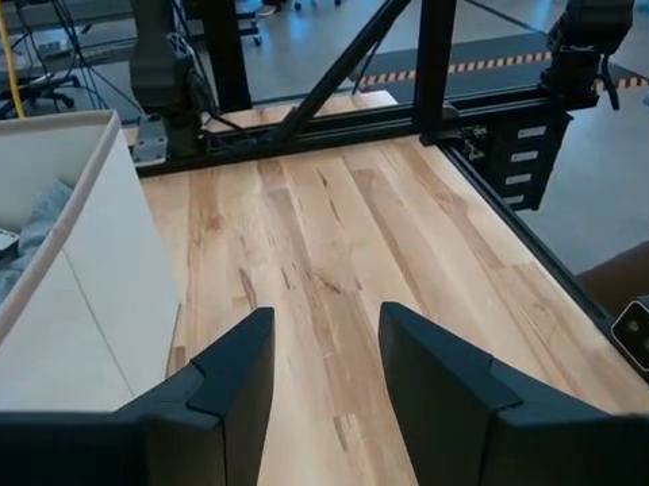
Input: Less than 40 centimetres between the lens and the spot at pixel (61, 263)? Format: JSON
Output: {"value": true}
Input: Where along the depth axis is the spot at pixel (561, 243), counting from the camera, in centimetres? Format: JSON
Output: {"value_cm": 159.8}
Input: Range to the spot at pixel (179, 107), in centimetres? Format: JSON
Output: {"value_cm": 58.6}
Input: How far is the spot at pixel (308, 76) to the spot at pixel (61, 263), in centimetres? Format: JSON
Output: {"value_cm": 290.0}
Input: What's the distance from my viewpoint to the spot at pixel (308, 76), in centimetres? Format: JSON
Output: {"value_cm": 288.9}
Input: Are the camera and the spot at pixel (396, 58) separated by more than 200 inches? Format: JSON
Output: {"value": false}
